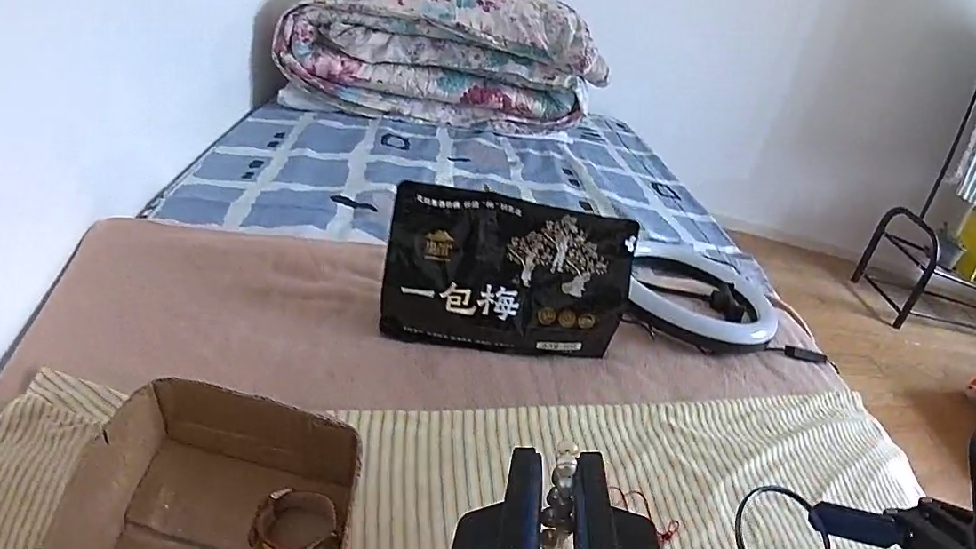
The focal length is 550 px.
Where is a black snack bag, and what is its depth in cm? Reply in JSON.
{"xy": [484, 270], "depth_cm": 50.3}
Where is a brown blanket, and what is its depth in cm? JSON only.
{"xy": [276, 318], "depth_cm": 48.5}
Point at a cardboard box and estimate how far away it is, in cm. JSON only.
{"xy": [167, 490], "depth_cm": 29.6}
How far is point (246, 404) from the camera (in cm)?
32.1
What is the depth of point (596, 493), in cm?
10.4
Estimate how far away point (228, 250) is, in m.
0.542
